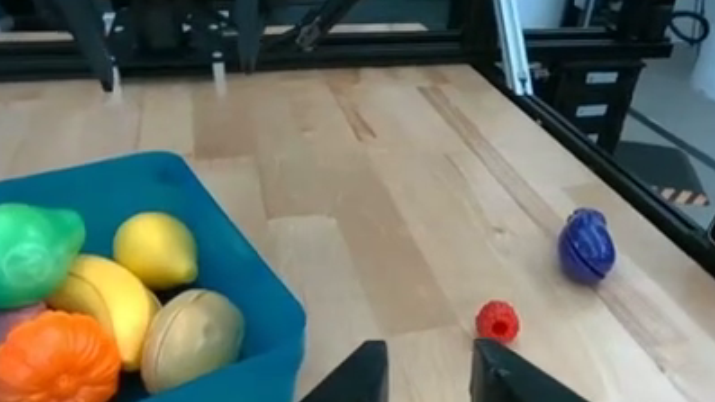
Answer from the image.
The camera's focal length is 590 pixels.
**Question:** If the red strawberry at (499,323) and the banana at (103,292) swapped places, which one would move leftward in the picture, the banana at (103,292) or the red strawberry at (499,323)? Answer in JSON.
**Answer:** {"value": "the red strawberry"}

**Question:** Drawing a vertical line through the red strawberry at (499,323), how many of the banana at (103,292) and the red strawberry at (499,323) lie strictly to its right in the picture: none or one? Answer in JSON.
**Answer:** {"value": "none"}

